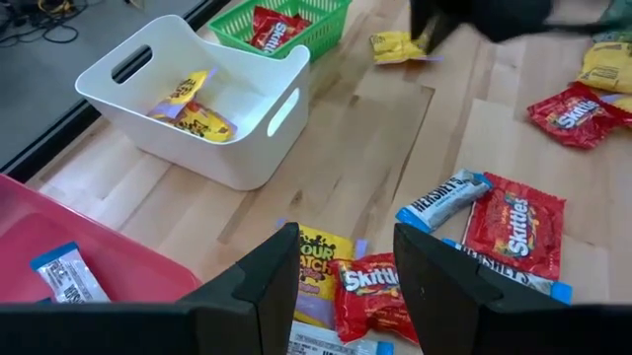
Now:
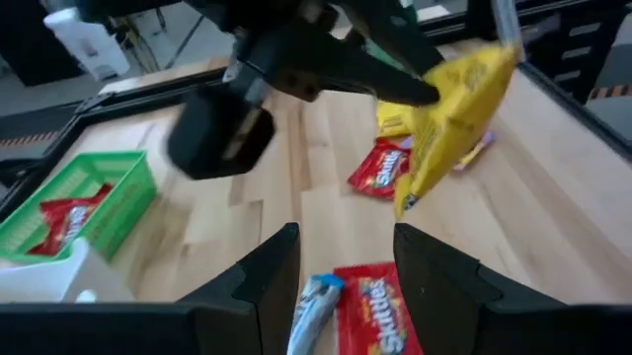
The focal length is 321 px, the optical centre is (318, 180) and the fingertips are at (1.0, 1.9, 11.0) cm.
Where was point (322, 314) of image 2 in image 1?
[465, 199]
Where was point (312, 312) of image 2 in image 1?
[461, 193]
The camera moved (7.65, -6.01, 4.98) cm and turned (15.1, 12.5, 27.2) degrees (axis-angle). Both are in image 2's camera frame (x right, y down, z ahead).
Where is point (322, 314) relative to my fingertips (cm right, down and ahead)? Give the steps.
In image 1: (465, 199)
Lens distortion: small
With the camera's turn undone = (465, 199) rotated by (-15.1, -12.5, -27.2) degrees = (403, 228)
Shift in y = 228 - 314 = -86 px
Pixels from centre = 228 - 180 = 48 px
Depth = (focal length * move down - pixels from centre * move ahead) / shift = (321 * (-6.01) - 48 * 4.98) / (-86) = (-1929.21 - 239.04) / (-86) = -2168.25 / (-86) = 25.2 cm
Right of the camera = (x - centre x) * depth / focal length = (322 - 318) * 25.2 / 321 = 0.3 cm
Down from the camera = (y - centre y) * depth / focal length = (314 - 180) * 25.2 / 321 = 10.5 cm
From the fingertips = (right, down, depth) - fingertips = (0.3, 10.5, 25.2) - (1.0, 1.9, 11.0) = (-0.7, 8.6, 14.2) cm
If I closed now, would that point be between the fingertips? no
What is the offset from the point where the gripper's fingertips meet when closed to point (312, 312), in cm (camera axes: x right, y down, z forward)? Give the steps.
In image 1: (461, 193)
Lens distortion: small
With the camera's turn undone = (461, 193) rotated by (-15.1, -12.5, -27.2) degrees = (397, 225)
Shift in y = 225 - 312 = -87 px
Pixels from centre = 225 - 180 = 45 px
Depth = (focal length * move down - pixels from centre * move ahead) / shift = (321 * (-6.01) - 45 * 4.98) / (-87) = (-1929.21 - 224.1) / (-87) = -2153.31 / (-87) = 24.8 cm
Right of the camera = (x - centre x) * depth / focal length = (312 - 318) * 24.8 / 321 = -0.5 cm
Down from the camera = (y - centre y) * depth / focal length = (312 - 180) * 24.8 / 321 = 10.2 cm
From the fingertips = (right, down, depth) - fingertips = (-0.5, 10.2, 24.8) - (1.0, 1.9, 11.0) = (-1.5, 8.3, 13.8) cm
If I closed now, would that point be between the fingertips? no
